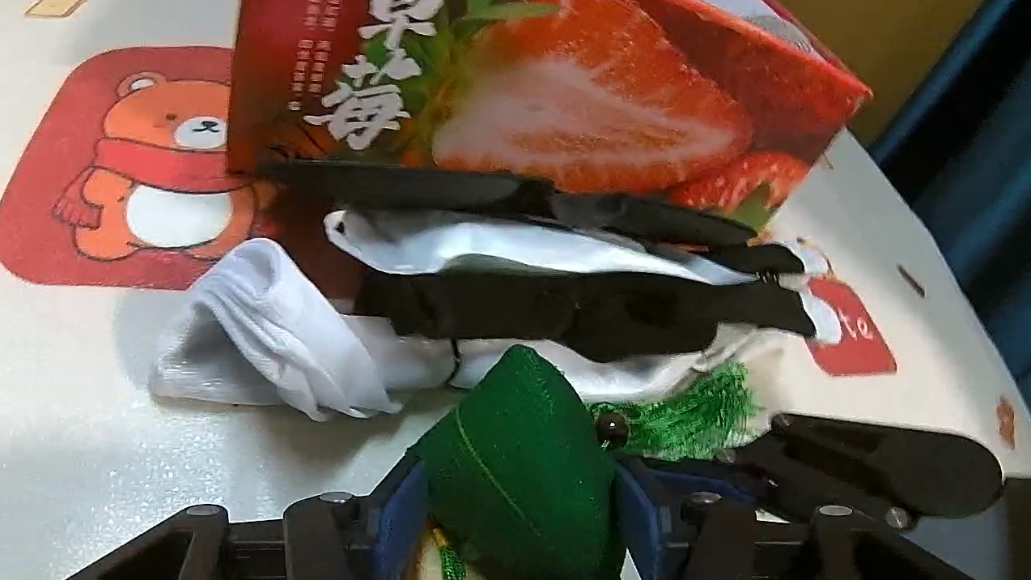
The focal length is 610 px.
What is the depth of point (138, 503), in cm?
15.0
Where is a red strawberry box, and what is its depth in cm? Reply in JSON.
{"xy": [517, 19], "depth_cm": 21.2}
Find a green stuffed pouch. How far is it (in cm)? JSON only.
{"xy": [517, 466], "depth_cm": 15.0}
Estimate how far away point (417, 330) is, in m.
0.193
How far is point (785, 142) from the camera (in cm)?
29.2
